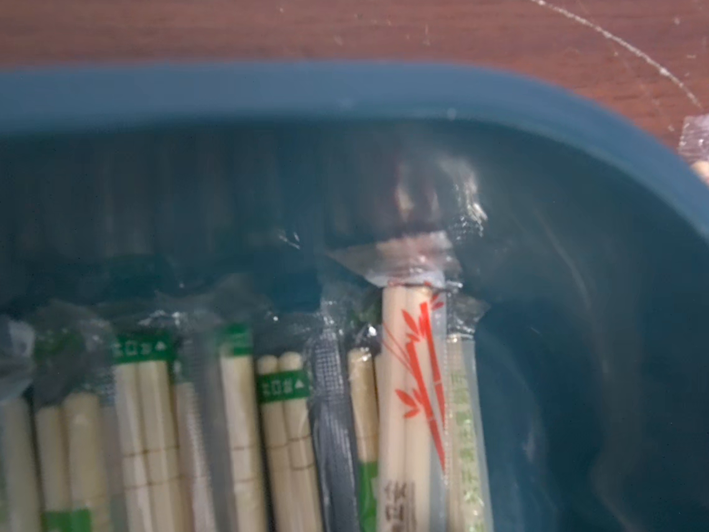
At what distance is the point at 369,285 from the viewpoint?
9.3cm

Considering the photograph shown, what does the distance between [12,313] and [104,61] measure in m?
0.056

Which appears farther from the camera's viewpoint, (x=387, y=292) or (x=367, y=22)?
(x=367, y=22)

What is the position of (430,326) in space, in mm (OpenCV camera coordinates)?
(17, 12, 87)

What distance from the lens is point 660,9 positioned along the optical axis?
12.5 centimetres

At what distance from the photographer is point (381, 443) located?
83mm

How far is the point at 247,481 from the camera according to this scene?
3.38 inches

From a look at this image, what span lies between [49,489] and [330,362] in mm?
60

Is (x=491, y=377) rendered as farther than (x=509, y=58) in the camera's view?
No

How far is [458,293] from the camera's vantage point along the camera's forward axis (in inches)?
3.72

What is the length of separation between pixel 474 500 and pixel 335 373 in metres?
0.042

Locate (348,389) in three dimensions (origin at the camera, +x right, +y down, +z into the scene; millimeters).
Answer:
(-1, 26, 91)

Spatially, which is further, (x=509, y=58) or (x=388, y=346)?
(x=509, y=58)

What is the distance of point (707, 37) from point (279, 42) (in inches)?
4.94

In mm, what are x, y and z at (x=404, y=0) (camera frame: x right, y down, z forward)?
(14, -63, 120)

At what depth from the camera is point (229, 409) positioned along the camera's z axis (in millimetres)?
89

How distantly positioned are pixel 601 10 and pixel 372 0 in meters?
0.066

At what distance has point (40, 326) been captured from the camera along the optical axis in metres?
0.093

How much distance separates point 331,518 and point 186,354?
0.148 feet

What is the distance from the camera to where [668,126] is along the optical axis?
118mm

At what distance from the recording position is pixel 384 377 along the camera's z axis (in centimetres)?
8.6
